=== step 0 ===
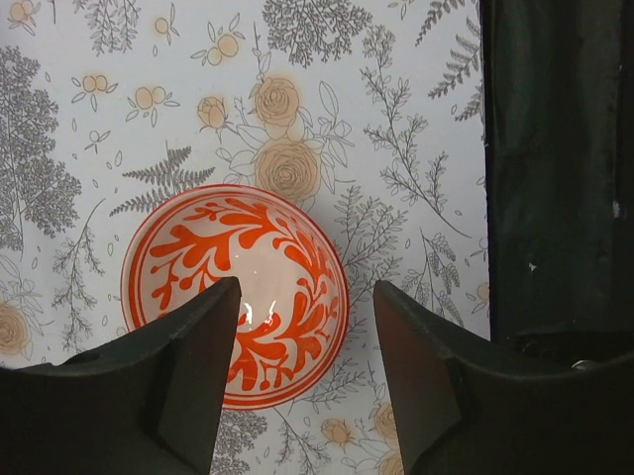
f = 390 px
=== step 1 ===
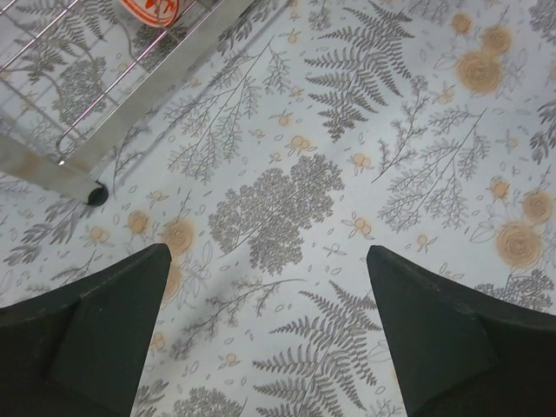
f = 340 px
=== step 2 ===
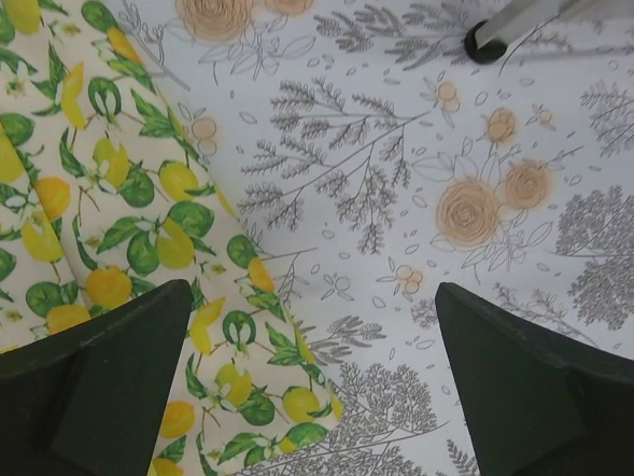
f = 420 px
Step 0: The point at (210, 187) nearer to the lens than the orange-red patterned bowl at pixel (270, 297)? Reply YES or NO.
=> YES
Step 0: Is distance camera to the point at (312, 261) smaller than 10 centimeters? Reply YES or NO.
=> NO
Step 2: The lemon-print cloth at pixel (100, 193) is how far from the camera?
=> approx. 21.5 centimeters
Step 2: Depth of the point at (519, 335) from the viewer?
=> approx. 9.4 centimeters
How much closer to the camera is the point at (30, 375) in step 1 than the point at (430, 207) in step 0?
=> 15.9 centimeters
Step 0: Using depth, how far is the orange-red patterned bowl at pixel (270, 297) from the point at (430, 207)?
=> approx. 10.7 centimeters
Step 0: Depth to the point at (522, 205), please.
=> approx. 21.8 centimeters
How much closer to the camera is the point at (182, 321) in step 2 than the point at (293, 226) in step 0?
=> 6.0 centimeters
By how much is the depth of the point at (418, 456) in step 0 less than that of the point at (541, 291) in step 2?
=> 17.0 centimeters
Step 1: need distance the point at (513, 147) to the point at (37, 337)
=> approx. 38.8 centimeters
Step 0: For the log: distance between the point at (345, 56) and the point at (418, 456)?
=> approx. 20.0 centimeters
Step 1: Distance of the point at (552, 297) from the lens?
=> approx. 29.9 centimeters
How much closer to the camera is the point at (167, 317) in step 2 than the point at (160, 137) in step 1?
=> 19.3 centimeters
